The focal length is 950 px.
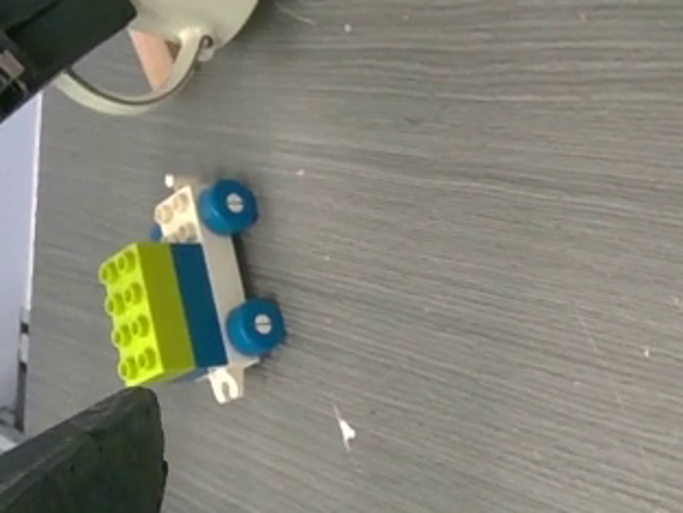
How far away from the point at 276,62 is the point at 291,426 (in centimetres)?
18.3

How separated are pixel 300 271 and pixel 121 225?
0.550ft

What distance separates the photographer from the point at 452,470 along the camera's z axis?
40.2 cm

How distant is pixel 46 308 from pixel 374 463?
0.318 metres

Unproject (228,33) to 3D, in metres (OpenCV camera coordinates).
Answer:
(-0.053, -0.108, 0.475)

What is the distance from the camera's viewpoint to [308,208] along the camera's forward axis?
1.537 feet

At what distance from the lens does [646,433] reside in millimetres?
333

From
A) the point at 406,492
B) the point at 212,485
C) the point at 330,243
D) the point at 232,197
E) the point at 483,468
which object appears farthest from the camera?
the point at 212,485

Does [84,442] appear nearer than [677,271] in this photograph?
Yes

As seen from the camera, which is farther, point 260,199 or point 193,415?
point 193,415

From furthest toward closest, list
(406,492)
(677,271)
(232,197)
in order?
(232,197) → (406,492) → (677,271)

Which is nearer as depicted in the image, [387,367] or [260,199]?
[387,367]

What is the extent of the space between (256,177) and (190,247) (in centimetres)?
5.0

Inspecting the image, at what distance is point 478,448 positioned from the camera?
0.392 m

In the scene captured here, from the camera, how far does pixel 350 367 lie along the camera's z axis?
44.9 centimetres

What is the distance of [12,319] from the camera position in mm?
767

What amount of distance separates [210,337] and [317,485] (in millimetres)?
90

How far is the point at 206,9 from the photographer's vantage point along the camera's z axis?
45.5 centimetres

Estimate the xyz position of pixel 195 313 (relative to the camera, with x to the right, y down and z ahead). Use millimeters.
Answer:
(-69, 28, 467)

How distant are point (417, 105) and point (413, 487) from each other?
17.0cm

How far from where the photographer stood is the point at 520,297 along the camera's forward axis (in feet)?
1.230

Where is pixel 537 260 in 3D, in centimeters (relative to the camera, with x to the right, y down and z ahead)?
(7.8, 0.2, 36.9)

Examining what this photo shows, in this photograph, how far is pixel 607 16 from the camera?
345mm
